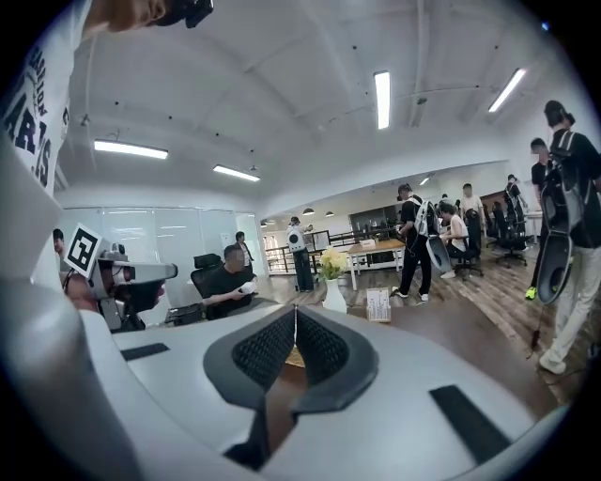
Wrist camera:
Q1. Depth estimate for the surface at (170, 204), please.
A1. Approximately 2593 mm

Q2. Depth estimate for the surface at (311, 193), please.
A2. Approximately 3996 mm

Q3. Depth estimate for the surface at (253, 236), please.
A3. Approximately 4655 mm

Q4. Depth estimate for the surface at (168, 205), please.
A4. Approximately 2551 mm

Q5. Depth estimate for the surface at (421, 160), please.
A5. Approximately 2474 mm

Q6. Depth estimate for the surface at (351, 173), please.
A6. Approximately 3371 mm

